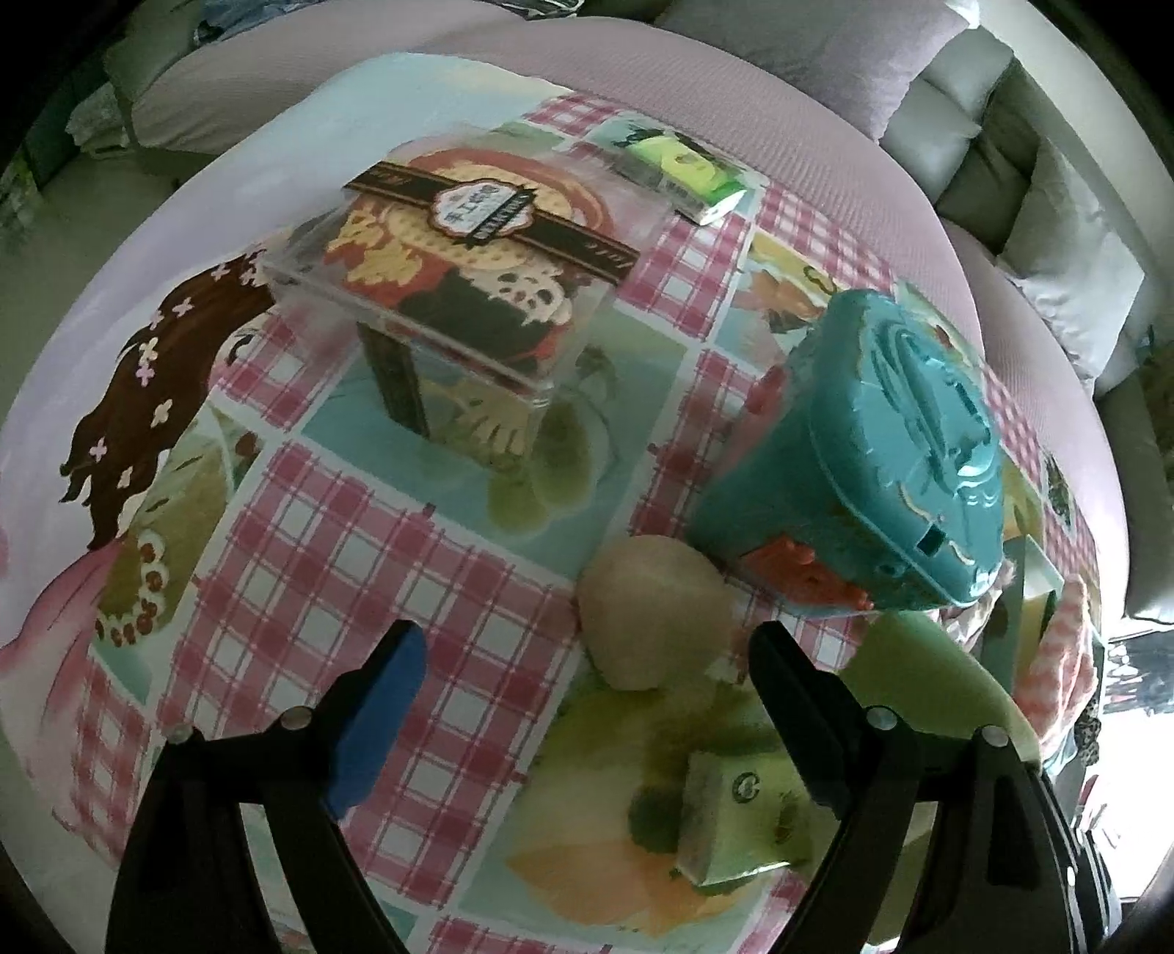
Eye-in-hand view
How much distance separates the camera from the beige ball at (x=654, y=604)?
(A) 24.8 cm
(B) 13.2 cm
B
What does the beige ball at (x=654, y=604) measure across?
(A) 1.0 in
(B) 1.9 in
B
